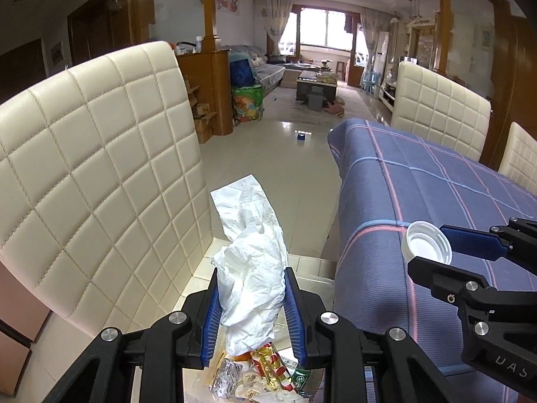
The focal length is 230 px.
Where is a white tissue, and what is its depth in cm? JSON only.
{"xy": [251, 288], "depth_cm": 10.2}
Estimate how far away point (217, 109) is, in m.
1.975
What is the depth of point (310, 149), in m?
1.960
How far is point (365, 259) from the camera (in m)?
0.218
